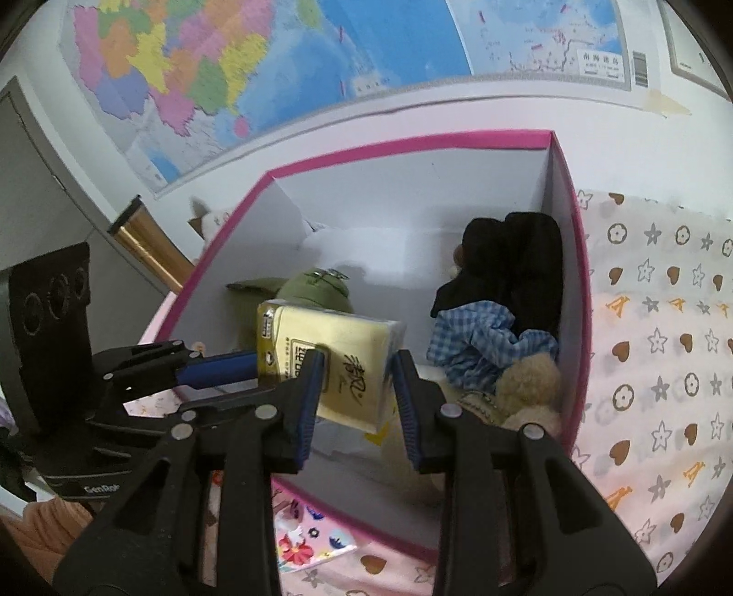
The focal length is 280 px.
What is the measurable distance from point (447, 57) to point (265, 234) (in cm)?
25.6

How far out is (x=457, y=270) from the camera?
218 millimetres

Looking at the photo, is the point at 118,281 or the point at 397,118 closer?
the point at 397,118

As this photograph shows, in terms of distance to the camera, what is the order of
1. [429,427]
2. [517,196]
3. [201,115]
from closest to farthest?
[429,427] < [517,196] < [201,115]

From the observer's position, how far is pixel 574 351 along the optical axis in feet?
0.280

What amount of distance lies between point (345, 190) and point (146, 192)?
696 millimetres

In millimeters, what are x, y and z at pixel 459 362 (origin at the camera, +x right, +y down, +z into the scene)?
(64, 46, 161)

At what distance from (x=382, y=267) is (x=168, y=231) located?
83.0 centimetres

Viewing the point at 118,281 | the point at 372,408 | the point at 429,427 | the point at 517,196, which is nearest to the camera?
the point at 429,427

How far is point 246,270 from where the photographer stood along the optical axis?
289 mm

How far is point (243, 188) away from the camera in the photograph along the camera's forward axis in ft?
1.337

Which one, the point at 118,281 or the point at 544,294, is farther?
the point at 118,281

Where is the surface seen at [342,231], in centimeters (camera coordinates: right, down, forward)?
(-1.6, -6.8, 33.4)

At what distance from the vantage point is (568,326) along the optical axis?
10.4 cm

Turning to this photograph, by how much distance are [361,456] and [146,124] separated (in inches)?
23.76

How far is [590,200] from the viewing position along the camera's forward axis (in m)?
0.164

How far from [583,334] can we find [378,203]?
0.755ft

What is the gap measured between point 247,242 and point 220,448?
0.254 metres

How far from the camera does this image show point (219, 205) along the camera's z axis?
19.16 inches

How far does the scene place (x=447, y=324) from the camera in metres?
0.168

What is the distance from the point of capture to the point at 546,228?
0.148 m

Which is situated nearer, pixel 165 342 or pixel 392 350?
pixel 392 350

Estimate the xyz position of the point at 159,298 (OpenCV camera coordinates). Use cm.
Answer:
(-105.0, 5.3, 124.3)
